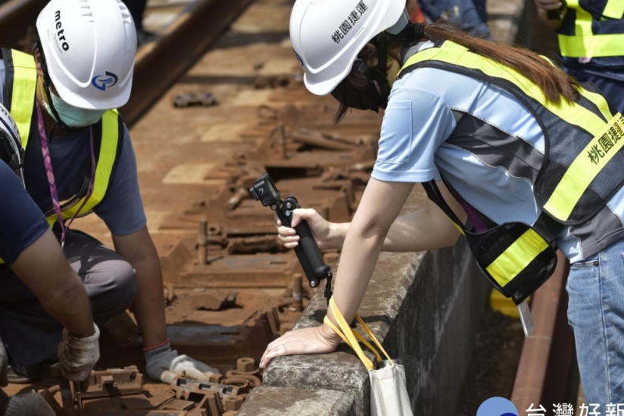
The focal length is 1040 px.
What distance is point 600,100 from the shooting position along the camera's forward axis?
3.34 m

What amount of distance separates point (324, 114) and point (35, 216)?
4.55m

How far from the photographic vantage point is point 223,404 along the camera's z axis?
403 cm

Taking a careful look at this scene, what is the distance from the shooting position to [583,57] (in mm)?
4657

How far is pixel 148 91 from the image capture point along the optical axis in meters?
8.56

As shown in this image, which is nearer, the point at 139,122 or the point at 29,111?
the point at 29,111

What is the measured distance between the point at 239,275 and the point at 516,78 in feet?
8.51

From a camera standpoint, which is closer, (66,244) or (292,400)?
(292,400)

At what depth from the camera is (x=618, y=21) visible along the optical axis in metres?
4.52

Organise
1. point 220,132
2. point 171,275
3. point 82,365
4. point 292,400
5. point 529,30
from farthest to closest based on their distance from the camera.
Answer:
point 529,30 > point 220,132 > point 171,275 > point 82,365 > point 292,400

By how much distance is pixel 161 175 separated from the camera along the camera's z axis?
7.21 metres

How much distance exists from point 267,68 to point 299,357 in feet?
20.9

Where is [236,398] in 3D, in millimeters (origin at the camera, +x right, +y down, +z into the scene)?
(-292, 740, 4040)

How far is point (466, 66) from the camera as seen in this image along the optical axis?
10.3ft

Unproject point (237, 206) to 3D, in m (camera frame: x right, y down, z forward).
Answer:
(-0.44, -0.01, 6.21)

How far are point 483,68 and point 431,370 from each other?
5.90ft

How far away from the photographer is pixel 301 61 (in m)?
3.35

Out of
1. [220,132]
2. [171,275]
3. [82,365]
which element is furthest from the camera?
[220,132]

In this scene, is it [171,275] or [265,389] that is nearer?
[265,389]

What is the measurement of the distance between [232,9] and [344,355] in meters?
7.48

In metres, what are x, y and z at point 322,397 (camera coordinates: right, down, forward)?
(0.03, 0.60, 3.27)

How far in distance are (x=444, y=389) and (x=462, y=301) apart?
27.5 inches

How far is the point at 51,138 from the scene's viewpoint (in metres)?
4.26
